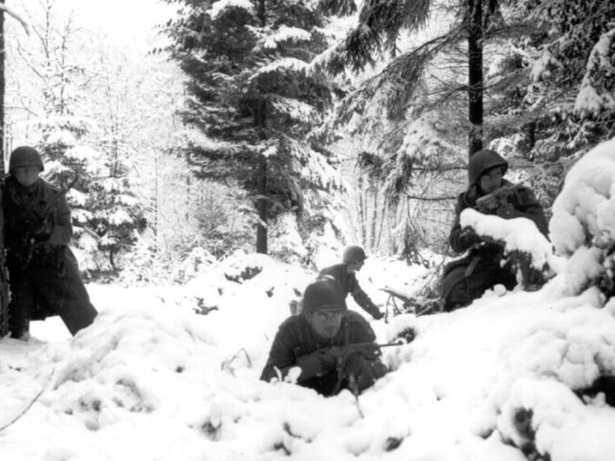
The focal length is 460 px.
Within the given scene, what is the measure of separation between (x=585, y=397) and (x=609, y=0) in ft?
11.9

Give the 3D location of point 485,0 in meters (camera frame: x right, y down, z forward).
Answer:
(2.30, -2.98, 5.97)

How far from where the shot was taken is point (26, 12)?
57.1ft

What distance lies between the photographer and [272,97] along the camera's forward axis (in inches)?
479

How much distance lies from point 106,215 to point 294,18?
10490 millimetres

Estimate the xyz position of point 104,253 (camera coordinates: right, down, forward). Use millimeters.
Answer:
(-8018, 892, 18499)

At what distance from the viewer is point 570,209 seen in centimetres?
178

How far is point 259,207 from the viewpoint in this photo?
12.8 meters

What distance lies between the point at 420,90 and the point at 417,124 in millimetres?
645

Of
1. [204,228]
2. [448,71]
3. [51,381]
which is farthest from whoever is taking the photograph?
[204,228]

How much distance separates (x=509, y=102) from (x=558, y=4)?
17.9 ft

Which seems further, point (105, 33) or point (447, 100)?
point (105, 33)

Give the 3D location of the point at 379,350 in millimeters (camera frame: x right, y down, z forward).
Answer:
(509, 851, 3272)

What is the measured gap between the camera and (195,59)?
12.4 m

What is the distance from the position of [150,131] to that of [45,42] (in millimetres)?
13159

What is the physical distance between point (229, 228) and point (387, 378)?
1293 cm

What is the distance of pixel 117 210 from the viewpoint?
17812mm

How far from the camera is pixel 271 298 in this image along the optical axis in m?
9.72

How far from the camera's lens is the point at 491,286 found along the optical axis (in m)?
3.70

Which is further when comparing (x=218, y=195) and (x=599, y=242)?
(x=218, y=195)

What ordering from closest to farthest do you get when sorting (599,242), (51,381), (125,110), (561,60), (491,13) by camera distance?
(599,242) < (51,381) < (561,60) < (491,13) < (125,110)

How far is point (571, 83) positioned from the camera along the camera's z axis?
4.99 m
